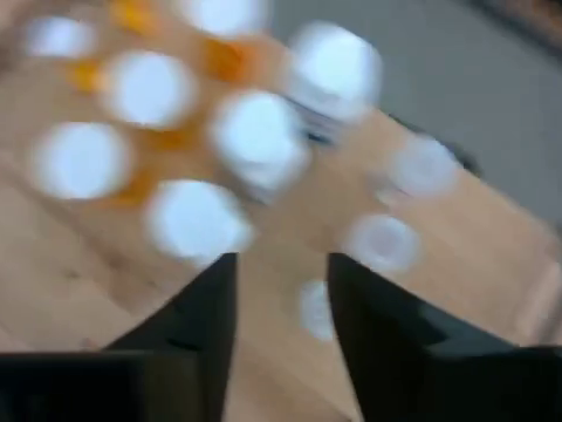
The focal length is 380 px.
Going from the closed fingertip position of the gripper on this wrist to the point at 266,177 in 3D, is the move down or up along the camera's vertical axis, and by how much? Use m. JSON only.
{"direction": "up", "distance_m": 0.037}

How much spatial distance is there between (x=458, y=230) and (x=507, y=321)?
0.07 m

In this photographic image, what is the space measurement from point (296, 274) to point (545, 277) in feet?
0.59

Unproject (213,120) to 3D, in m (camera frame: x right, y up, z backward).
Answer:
(-0.050, 0.067, -0.281)

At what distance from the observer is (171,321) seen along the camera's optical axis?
66mm

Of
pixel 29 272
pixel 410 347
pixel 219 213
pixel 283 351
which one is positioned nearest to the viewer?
pixel 410 347

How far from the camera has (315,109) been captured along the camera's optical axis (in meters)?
0.22

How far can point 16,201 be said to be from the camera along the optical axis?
40.0 centimetres

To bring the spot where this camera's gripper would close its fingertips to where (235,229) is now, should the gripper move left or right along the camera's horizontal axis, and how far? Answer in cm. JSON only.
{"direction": "left", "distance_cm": 2.8}

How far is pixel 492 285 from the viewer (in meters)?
0.28

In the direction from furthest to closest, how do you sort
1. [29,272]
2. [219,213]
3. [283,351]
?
[29,272] → [283,351] → [219,213]

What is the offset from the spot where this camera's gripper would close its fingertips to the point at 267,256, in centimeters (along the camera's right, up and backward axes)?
(-1.3, -1.3, -16.2)

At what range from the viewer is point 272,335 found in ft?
0.87

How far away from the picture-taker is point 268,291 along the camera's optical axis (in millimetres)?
269

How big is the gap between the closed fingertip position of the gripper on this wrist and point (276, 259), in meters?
0.16

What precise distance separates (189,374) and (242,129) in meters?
0.16

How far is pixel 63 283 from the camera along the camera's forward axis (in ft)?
1.29

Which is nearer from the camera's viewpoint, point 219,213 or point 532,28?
point 219,213

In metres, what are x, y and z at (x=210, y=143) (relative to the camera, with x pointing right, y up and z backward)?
(-0.052, 0.049, -0.278)

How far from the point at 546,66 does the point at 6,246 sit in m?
1.53

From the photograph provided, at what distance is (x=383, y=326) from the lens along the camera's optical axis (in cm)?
7.5

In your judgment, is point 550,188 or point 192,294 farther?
point 550,188

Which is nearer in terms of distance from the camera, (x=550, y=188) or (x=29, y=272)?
(x=29, y=272)

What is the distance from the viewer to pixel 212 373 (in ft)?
0.23

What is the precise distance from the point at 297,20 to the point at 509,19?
69.8 centimetres

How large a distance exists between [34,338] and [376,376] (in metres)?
0.42

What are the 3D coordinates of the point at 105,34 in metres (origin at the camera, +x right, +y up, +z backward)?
(-0.133, 0.134, -0.281)
